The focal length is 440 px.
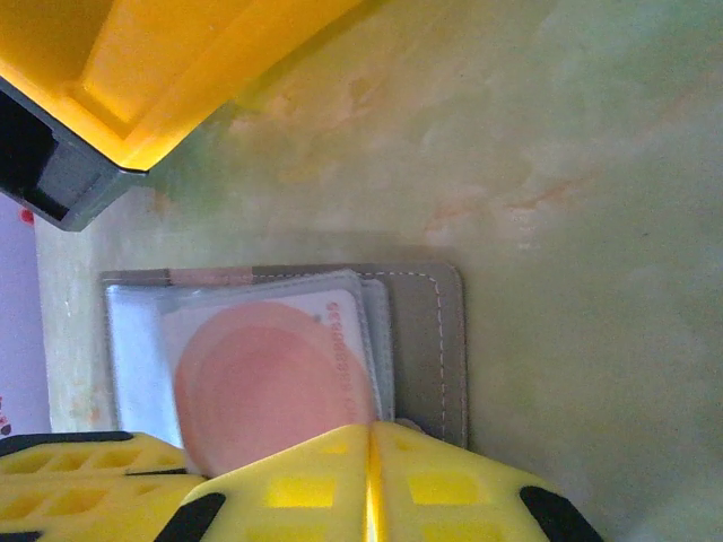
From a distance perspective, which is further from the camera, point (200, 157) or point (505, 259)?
point (200, 157)

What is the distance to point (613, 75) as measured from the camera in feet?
0.216

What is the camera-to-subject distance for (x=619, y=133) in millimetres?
66

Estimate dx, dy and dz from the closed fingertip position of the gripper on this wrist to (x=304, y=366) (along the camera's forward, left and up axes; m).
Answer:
(0.009, 0.016, 0.015)

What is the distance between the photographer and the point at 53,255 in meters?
0.443

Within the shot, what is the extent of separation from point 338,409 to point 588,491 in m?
0.051

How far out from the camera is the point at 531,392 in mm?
78

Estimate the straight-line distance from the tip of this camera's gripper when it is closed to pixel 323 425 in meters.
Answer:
0.014

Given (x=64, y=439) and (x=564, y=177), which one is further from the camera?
(x=64, y=439)

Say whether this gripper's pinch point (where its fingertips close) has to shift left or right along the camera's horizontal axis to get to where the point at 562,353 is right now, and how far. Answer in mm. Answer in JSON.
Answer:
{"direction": "right", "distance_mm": 32}

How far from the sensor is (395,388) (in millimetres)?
100

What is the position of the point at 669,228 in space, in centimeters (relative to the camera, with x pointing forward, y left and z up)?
(6.2, -4.3, 0.6)

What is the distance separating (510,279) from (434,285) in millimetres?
17

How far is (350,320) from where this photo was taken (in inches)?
3.86

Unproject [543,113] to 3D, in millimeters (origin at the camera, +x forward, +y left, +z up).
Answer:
(74, -30, 27)

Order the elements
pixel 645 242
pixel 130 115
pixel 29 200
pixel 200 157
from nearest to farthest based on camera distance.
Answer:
pixel 645 242 → pixel 130 115 → pixel 200 157 → pixel 29 200

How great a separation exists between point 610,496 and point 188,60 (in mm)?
113

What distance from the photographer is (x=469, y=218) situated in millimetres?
86

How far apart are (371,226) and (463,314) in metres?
0.032

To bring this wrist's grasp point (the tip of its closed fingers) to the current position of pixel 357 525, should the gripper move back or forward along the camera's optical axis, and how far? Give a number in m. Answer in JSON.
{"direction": "back", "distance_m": 0.036}

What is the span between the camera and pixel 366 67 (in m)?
0.104

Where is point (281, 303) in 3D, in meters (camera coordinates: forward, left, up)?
(0.104, 0.019, -0.007)

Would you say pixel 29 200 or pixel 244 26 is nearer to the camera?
pixel 244 26

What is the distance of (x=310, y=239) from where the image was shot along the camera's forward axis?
12.4cm

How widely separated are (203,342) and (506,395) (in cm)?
7.3

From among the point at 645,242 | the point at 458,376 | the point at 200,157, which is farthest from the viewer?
the point at 200,157

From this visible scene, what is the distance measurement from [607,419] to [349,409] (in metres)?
0.052
